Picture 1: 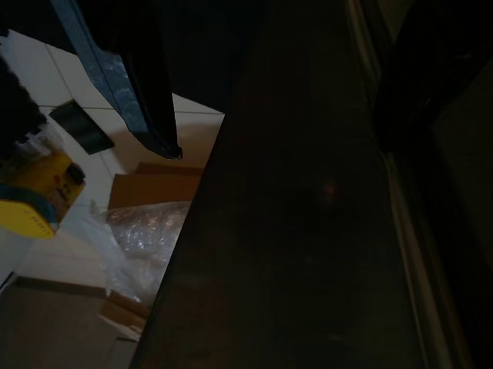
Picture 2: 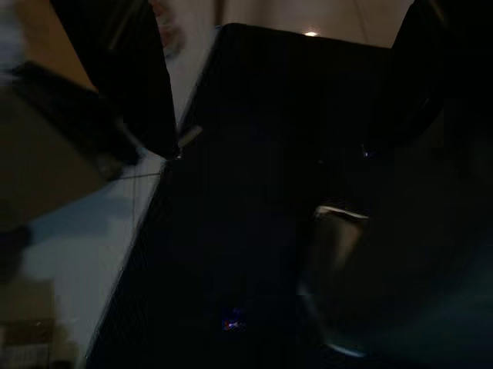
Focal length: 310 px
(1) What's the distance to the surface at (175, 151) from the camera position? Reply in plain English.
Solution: 0.117m.
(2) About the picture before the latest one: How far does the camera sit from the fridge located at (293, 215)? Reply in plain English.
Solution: It's roughly 0.086m from the lens.
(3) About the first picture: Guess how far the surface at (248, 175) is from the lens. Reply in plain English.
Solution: That's 0.096m.
